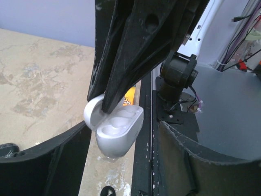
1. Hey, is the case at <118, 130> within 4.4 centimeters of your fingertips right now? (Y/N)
Y
